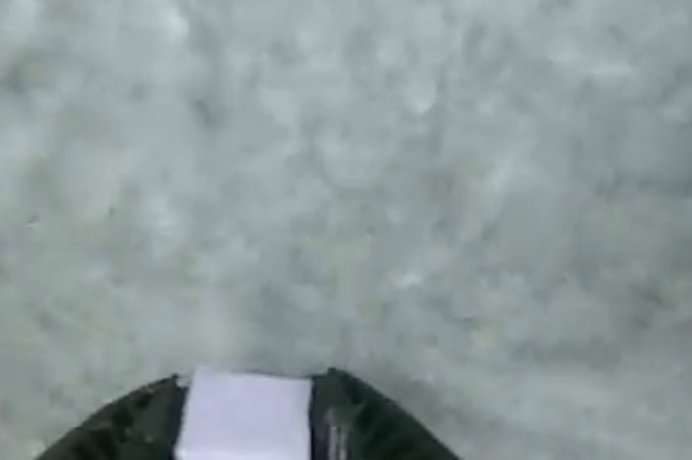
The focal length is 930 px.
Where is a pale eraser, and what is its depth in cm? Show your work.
Pixel: (244, 456)
Edges: (180, 438), (310, 447)
Span in the image = √((310 − 180)² + (447 − 438)²) = 130 px
Physical span ≈ 1.7 cm
Distance from the camera = focal length × physical span / span in the image = 930 × 1.7 / 130 = 12.2 cm
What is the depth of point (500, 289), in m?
0.12
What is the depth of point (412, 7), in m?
0.11
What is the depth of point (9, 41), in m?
0.11
